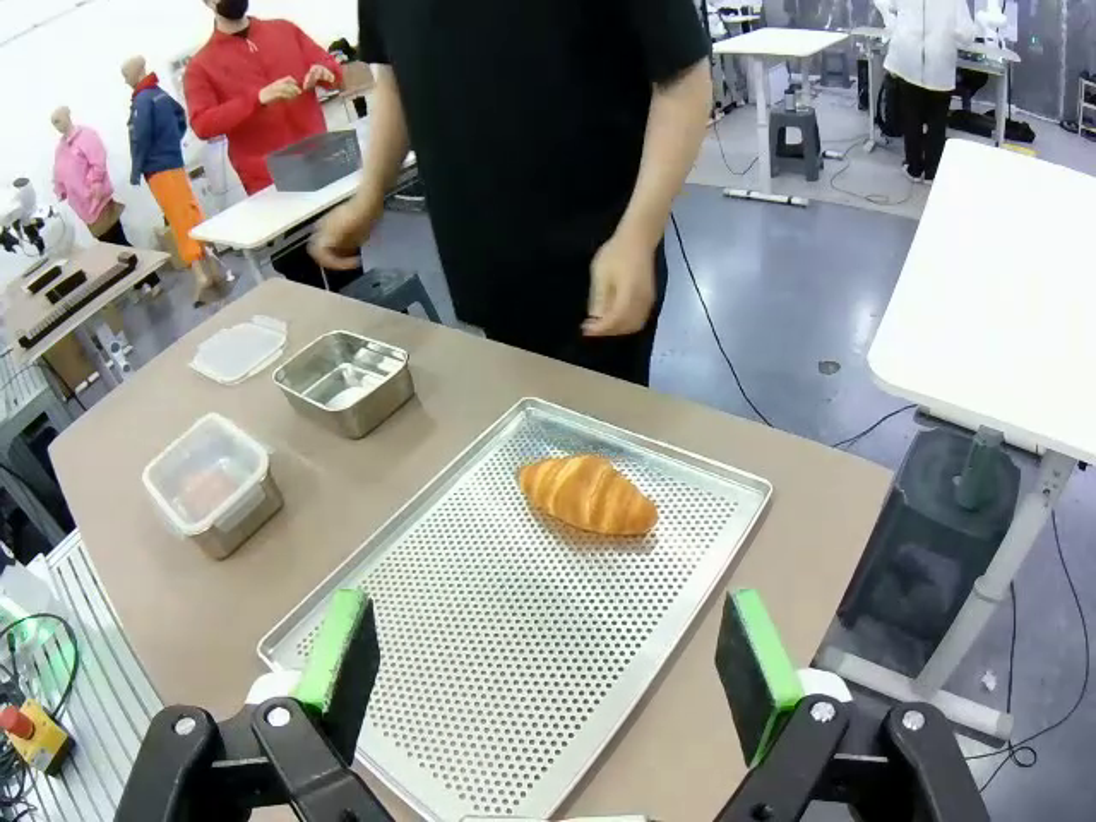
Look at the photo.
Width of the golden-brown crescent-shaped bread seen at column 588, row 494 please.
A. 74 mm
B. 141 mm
A.
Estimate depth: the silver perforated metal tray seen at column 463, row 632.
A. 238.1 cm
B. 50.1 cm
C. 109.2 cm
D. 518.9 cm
B.
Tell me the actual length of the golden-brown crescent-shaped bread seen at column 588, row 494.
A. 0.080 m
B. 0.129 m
B.
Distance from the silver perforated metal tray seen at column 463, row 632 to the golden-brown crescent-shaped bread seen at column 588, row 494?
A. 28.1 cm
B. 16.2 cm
B.
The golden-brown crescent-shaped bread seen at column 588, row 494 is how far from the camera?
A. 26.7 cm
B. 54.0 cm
B.
